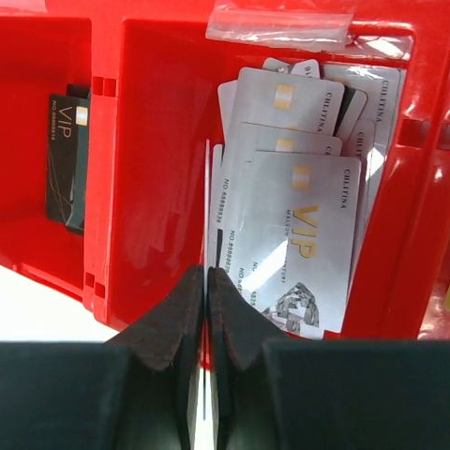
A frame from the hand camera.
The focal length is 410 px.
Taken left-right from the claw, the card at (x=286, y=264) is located 4.1 centimetres to the right.
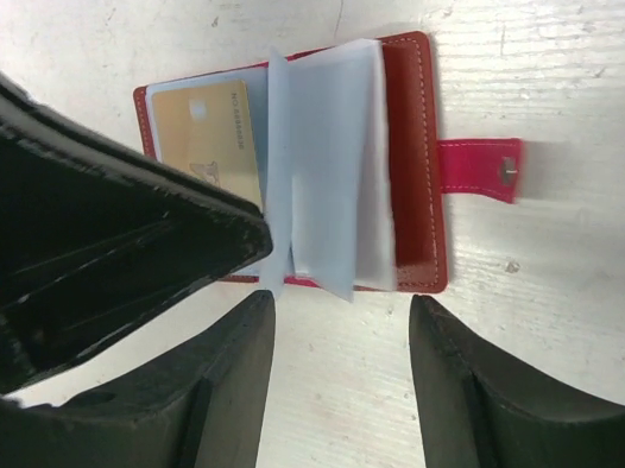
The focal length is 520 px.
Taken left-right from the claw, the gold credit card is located 6.6 centimetres to the left.
